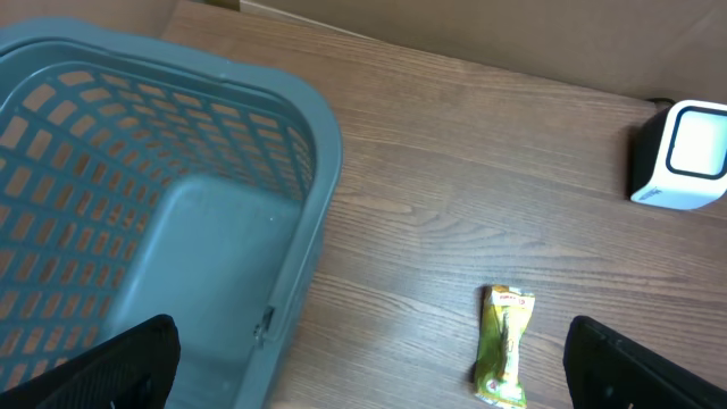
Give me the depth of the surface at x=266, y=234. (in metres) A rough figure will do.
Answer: 0.50
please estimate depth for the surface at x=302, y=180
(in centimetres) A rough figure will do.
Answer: 39
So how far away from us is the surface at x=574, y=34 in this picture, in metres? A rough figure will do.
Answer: 0.49
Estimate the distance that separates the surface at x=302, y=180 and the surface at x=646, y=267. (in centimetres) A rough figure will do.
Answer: 47
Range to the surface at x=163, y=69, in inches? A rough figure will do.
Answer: 11
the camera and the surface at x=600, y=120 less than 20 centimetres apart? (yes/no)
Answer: No.
